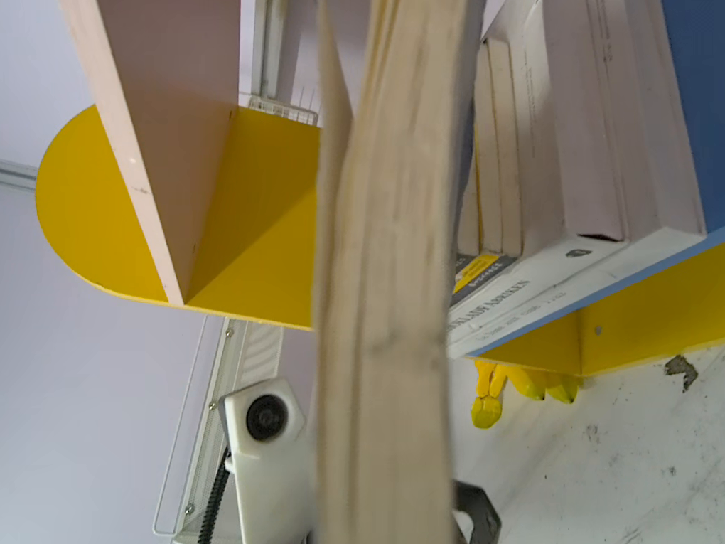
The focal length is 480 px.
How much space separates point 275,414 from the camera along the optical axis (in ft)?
0.867

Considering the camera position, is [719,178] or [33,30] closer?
[719,178]

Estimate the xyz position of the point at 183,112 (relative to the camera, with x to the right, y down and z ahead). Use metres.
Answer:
(-0.098, -0.083, 0.266)

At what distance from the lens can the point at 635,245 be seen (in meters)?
0.226

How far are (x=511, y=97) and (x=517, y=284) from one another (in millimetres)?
110

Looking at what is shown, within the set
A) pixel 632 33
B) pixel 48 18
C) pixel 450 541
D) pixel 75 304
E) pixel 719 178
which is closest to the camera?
pixel 450 541

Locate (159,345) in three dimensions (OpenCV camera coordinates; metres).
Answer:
(-0.340, 0.113, 0.836)

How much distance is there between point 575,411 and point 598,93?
350 mm

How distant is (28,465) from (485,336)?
72.3cm

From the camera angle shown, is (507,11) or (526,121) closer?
(526,121)

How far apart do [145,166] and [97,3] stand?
0.282 feet

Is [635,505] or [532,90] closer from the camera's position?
[532,90]

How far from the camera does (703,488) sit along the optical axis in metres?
0.349

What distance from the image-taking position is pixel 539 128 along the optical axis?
258 mm

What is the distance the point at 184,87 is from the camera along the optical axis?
0.836ft

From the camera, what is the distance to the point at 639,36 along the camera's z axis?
253 mm

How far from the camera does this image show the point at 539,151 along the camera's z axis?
0.836 ft

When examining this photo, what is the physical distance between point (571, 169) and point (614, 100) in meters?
0.054

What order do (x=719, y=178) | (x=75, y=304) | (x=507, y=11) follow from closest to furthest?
(x=719, y=178) < (x=507, y=11) < (x=75, y=304)

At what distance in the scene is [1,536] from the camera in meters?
0.718

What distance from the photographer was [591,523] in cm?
45.6

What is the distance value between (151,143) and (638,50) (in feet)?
0.834

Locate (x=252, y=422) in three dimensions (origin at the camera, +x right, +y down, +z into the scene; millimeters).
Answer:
(-58, 73, 263)
